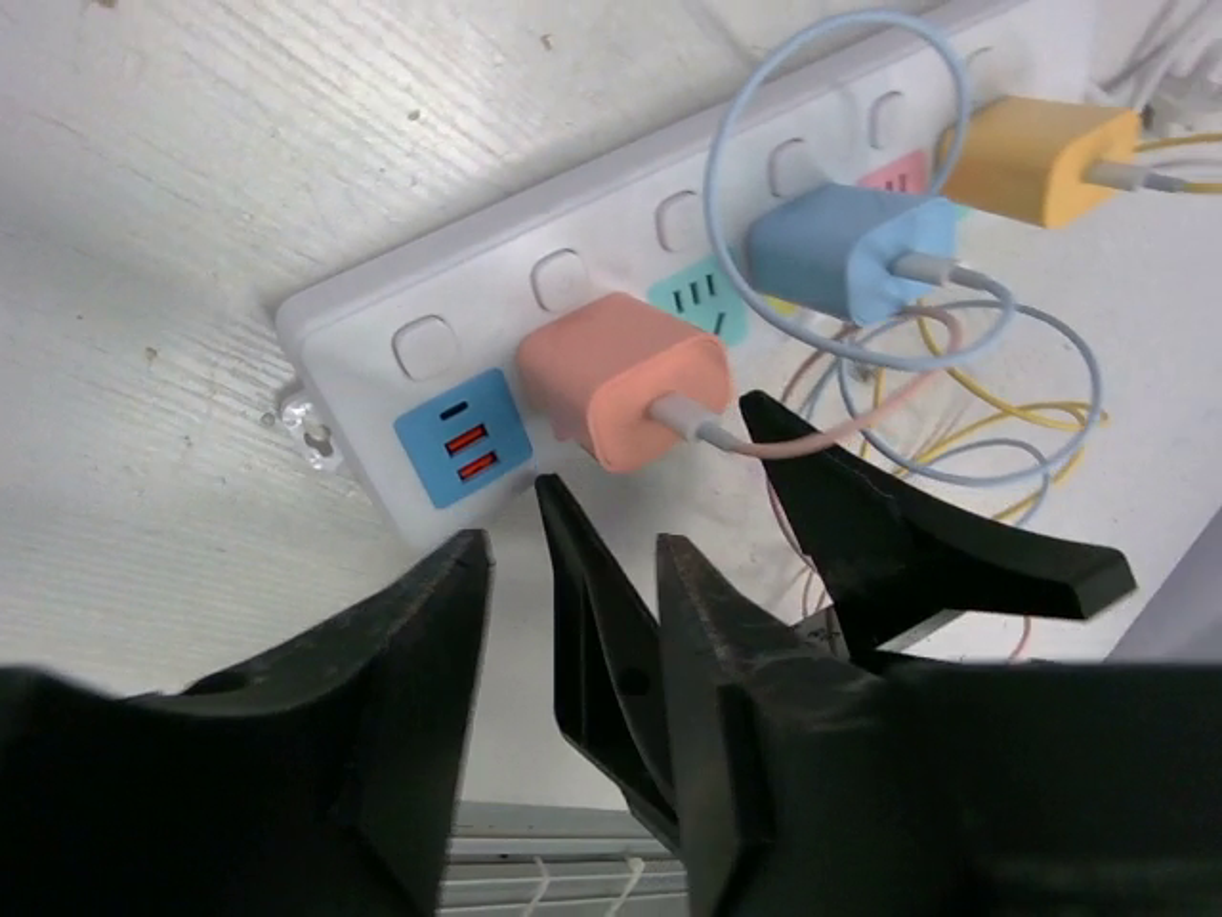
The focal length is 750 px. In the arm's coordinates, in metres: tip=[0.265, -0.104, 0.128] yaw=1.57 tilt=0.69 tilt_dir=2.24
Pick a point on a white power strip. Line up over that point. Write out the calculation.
White power strip: pixel (401, 344)
Where the gripper would land: (428, 418)
Offset right in the picture ≈ -0.005 m
Offset up in the picture ≈ 0.022 m
Picture right, in the arm's axes = (cos(yaw), sin(yaw)) = (cos(1.57), sin(1.57)) = (0.001, 1.000)
Picture up, in the arm's axes = (-sin(yaw), cos(yaw)) = (-1.000, 0.001)
Move = offset right × picture right + offset up × picture up = -0.005 × (0.001, 1.000) + 0.022 × (-1.000, 0.001) = (-0.022, -0.005) m
New position = tip + move = (0.265, -0.104) + (-0.022, -0.005) = (0.243, -0.109) m
Distance to move = √((-0.022)² + (-0.005)²) = 0.023 m
Lined up already (within 0.02 m)? 0.023 ≥ 0.02, so no
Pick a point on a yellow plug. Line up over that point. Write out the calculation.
Yellow plug: pixel (1033, 148)
Where the gripper would land: (428, 418)
Offset right in the picture ≈ 0.190 m
Offset up in the picture ≈ 0.065 m
Picture right, in the arm's axes = (cos(yaw), sin(yaw)) = (cos(1.57), sin(1.57)) = (0.001, 1.000)
Picture up, in the arm's axes = (-sin(yaw), cos(yaw)) = (-1.000, 0.001)
Move = offset right × picture right + offset up × picture up = 0.190 × (0.001, 1.000) + 0.065 × (-1.000, 0.001) = (-0.065, 0.190) m
New position = tip + move = (0.265, -0.104) + (-0.065, 0.190) = (0.200, 0.086) m
Distance to move = √((-0.065)² + 0.190²) = 0.201 m
Lined up already (within 0.02 m)? 0.201 ≥ 0.02, so no
